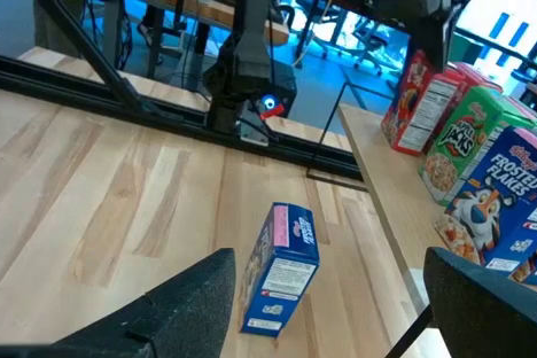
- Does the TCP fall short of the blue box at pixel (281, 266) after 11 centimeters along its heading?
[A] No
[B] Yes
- B
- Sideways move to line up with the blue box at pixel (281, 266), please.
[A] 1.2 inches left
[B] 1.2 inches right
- A
